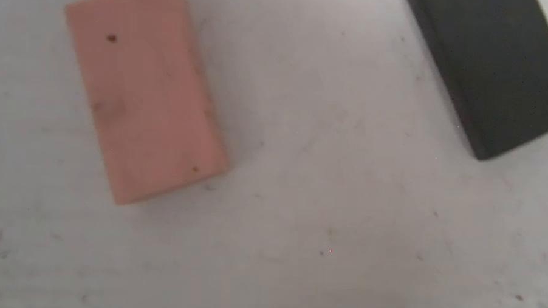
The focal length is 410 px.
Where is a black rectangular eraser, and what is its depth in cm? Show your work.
Location: (497, 55)
Edge pixels: (439, 69), (546, 21)
Size in the image = √((546 - 439)² + (69 - 21)²) = 117 px
Physical size ≈ 2.5 cm
Distance from the camera = focal length × physical size / size in the image = 410 × 2.5 / 117 = 8.8 cm
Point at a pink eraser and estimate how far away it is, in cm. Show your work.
Location: (161, 141)
Edge pixels: (89, 103), (203, 74)
Size in the image = √((203 - 89)² + (103 - 74)²) = 118 px
Physical size ≈ 2.6 cm
Distance from the camera = focal length × physical size / size in the image = 410 × 2.6 / 118 = 9.0 cm
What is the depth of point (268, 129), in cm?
9.8
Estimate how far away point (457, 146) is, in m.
0.098
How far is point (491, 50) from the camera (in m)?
0.091
